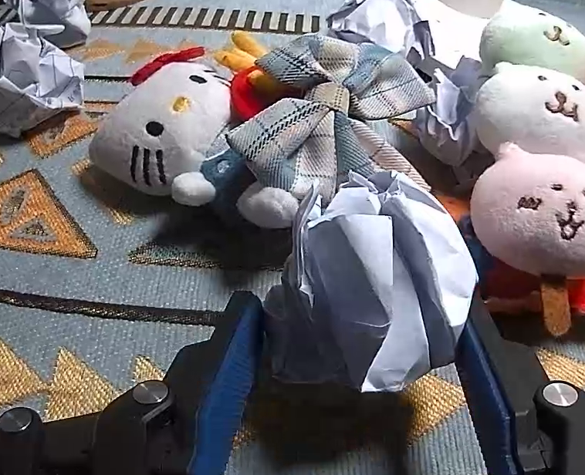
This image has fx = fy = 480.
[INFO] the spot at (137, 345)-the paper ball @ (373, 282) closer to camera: the paper ball @ (373, 282)
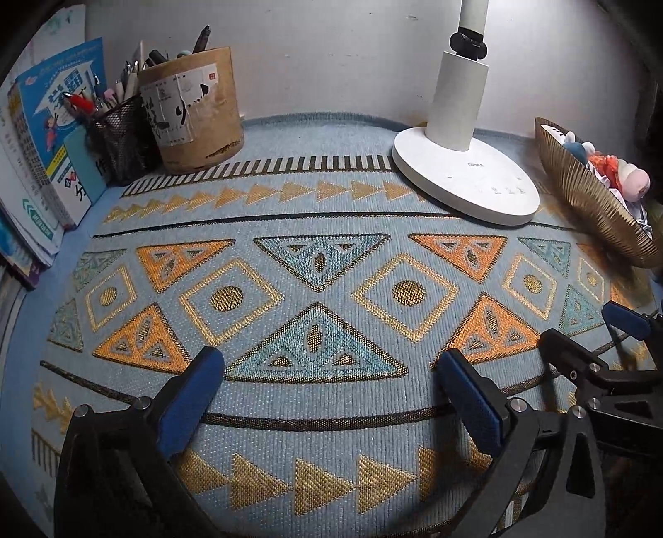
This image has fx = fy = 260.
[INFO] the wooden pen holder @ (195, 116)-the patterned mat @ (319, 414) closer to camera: the patterned mat
